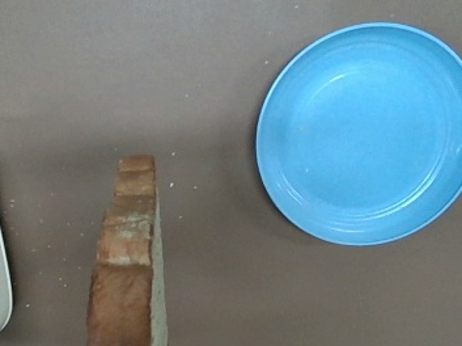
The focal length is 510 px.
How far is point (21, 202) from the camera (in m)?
0.503
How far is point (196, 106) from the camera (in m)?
0.472
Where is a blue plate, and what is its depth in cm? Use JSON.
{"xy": [371, 126], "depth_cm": 46.2}
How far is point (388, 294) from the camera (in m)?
0.510
